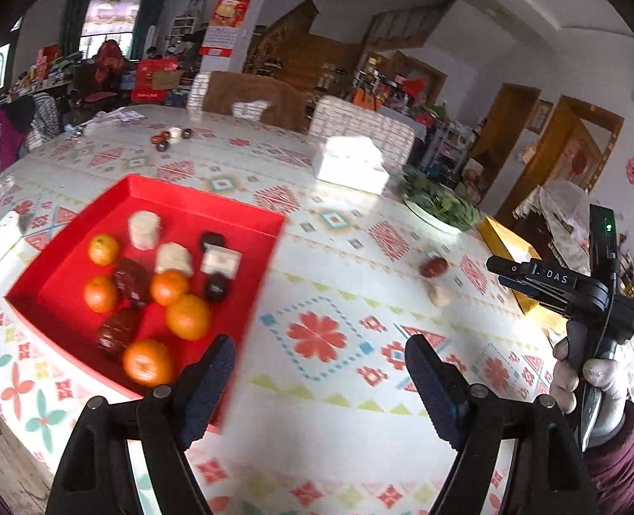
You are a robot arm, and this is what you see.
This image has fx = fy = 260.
depth from camera for point (328, 239)
In millimeters, please. Just the number.
353
Report the depth value at point (478, 83). In millimeters, please. Just the number.
3256
Point (158, 155) or point (167, 272), farther from camera?
point (158, 155)
How much is the distance from point (478, 83) to point (383, 102)? In millimeters, please. Just the number.
2674
